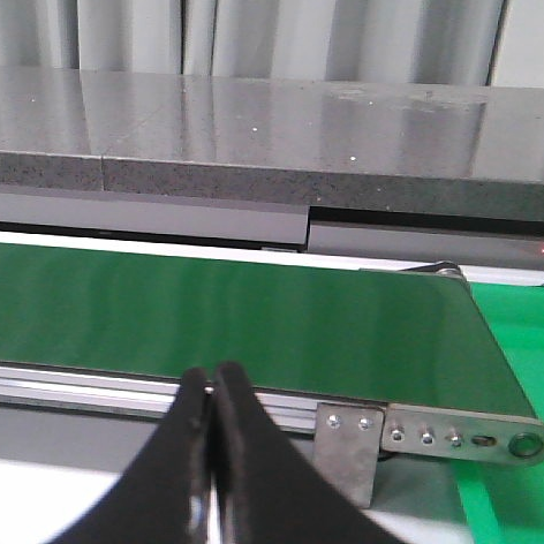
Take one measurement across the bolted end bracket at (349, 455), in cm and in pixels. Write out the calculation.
Actual span ≈ 3.3 cm
Edge pixels: (314, 452), (377, 458)
Span in pixels = √((377 - 314)² + (458 - 452)²) = 63 px
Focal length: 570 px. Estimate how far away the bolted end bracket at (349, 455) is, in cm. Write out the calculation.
Depth = focal length × actual span / span in pixels = 570 × 3.3 / 63 = 29.9 cm
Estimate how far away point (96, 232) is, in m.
0.647
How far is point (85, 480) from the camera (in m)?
0.337
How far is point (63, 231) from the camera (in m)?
0.652
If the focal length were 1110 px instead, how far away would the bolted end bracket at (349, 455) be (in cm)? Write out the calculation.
Depth = focal length × actual span / span in pixels = 1110 × 3.3 / 63 = 58.1 cm
